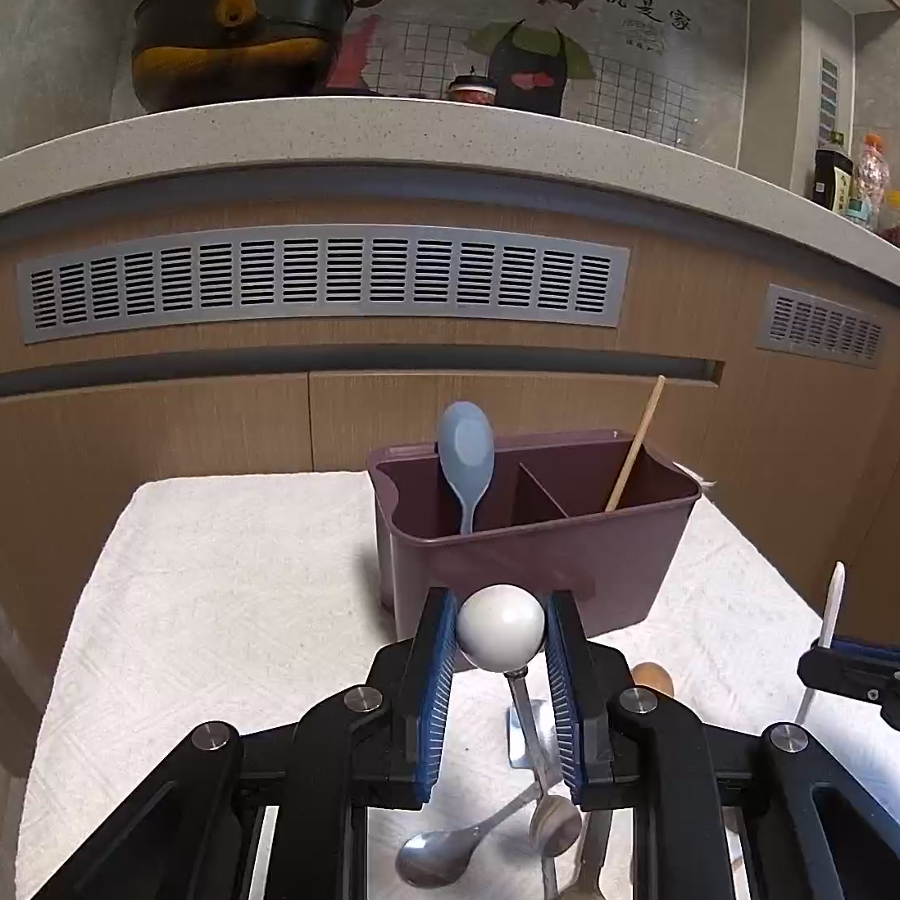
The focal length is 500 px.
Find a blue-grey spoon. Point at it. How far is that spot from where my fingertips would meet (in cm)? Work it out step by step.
Where the fingertips would meet: pixel (495, 600), depth ≈ 13.1 cm
Blue-grey spoon: pixel (465, 447), depth ≈ 28.5 cm
Forward = object depth - fingertip depth = 28.5 - 13.1 = 15.4 cm
Right of the fingertips ≈ -1.8 cm
Down from the fingertips ≈ -4.7 cm
Straight-line distance = √(forward² + right² + down²) = √(15.4² + (-1.8)² + (-4.7)²) = 16.2 cm
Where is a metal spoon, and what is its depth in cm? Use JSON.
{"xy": [500, 626], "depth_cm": 10.9}
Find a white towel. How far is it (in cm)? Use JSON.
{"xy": [209, 612], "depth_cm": 28.4}
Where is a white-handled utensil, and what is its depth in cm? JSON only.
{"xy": [832, 604], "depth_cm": 17.3}
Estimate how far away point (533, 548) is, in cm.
24.8
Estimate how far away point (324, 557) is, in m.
0.353
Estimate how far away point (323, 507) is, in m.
0.408
